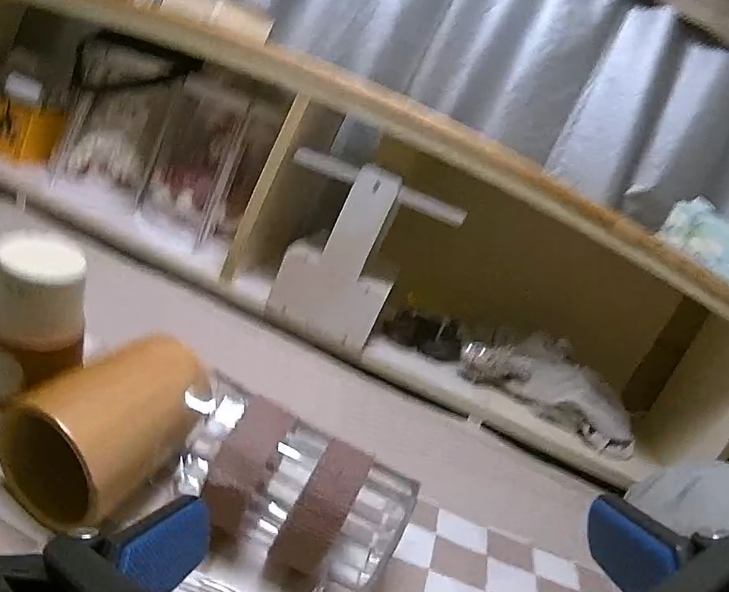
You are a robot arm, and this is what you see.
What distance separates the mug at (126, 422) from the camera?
26.3 centimetres
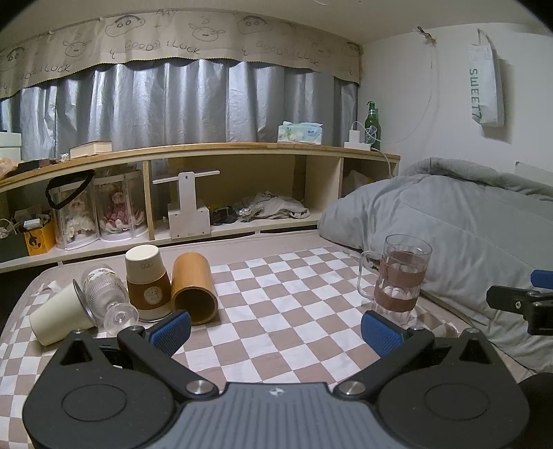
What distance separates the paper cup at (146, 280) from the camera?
34.3 centimetres
